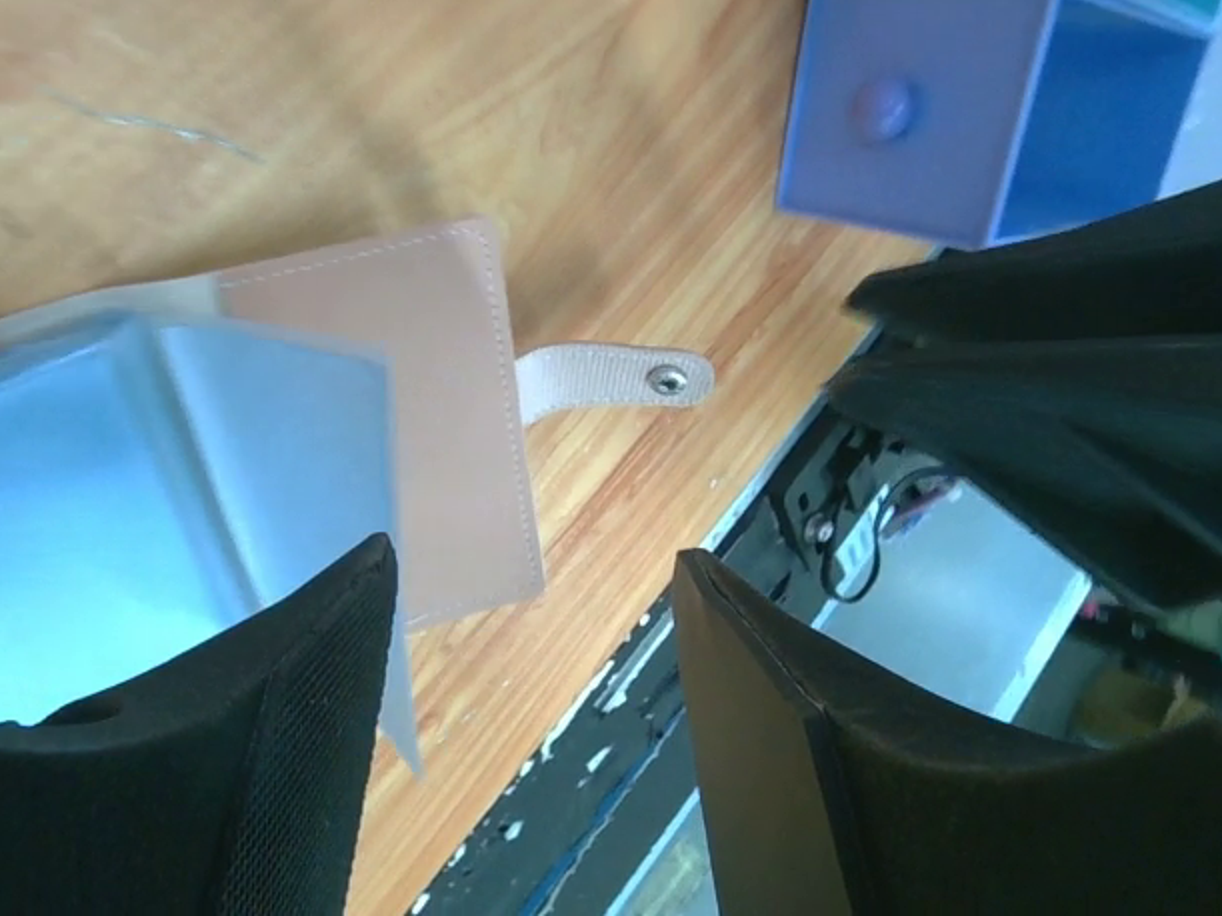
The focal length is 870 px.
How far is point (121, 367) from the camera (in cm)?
17.0
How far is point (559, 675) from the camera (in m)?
0.31
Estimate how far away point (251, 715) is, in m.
0.07
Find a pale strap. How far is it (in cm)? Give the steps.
Position in the image: (575, 375)
Edge pixels: (519, 387), (710, 365)
Size in pixels = √((710 - 519)² + (387 - 365)²) = 192 px
Actual size ≈ 4.9 cm
Depth = focal length · actual size / size in pixels = 870 · 4.9 / 192 = 22.2 cm
